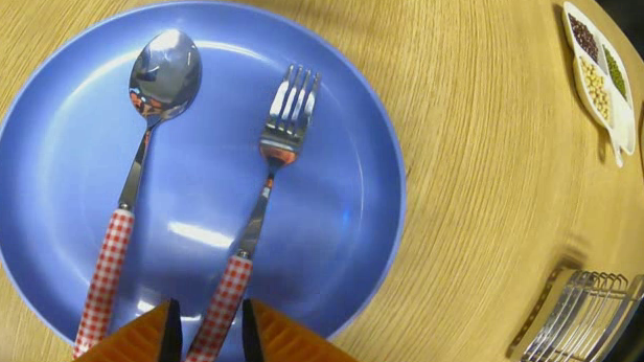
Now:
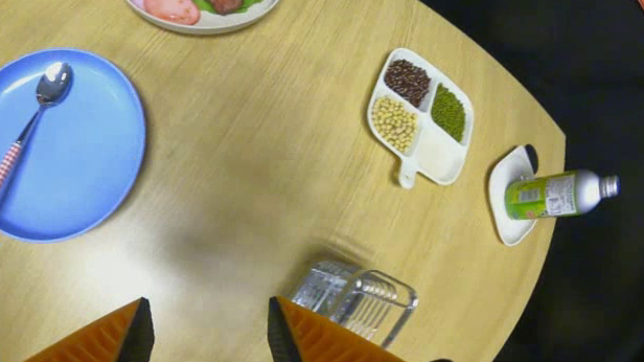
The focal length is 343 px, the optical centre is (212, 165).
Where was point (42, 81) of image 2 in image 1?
[141, 65]
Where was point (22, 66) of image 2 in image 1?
[94, 46]
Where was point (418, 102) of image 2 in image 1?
[598, 62]
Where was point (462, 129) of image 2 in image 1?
[625, 89]
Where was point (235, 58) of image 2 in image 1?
[437, 8]
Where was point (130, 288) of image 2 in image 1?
out of view
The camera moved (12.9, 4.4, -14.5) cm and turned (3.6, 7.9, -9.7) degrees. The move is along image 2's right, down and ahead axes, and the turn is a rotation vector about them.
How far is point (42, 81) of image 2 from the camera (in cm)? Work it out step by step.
In image 1: (141, 65)
Lens distortion: too large to triangulate
Depth ~ 31.5 cm
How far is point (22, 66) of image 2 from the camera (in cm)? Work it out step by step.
In image 1: (94, 46)
Lens distortion: too large to triangulate
Depth ~ 31.2 cm
